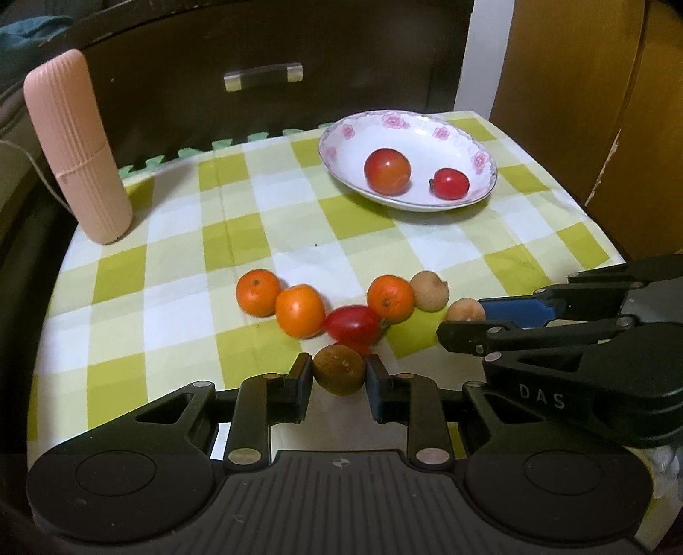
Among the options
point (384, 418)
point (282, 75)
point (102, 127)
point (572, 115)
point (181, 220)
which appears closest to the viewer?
point (384, 418)

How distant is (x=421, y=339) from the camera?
218mm

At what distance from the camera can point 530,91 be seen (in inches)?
26.02

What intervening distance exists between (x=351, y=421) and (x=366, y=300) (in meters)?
0.081

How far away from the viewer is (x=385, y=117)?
347 millimetres

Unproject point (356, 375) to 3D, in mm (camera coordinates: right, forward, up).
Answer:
(7, 144, -40)

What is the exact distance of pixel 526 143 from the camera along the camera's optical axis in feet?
2.473

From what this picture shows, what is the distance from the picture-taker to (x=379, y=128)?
0.349 m

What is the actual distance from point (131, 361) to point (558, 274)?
36.9cm

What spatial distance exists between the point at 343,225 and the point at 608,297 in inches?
8.55

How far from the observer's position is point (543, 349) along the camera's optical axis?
10.0cm

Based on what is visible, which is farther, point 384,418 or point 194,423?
point 384,418

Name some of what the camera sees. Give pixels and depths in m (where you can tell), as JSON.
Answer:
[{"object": "metal handle", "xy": [264, 76], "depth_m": 0.299}, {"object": "checked cloth", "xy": [205, 239], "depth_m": 0.263}, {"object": "pink ribbed case", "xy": [79, 150]}, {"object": "cherry tomato", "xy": [451, 182], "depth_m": 0.274}, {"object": "round tomato", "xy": [387, 171], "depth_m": 0.268}, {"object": "brown longan", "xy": [340, 370], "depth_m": 0.144}]

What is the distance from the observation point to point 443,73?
35.8 cm

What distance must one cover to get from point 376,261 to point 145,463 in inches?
8.85

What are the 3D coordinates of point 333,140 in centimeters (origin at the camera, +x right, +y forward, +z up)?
(-0.8, 31.6, 15.9)

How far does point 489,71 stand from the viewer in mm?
740

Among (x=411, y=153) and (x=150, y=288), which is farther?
(x=411, y=153)
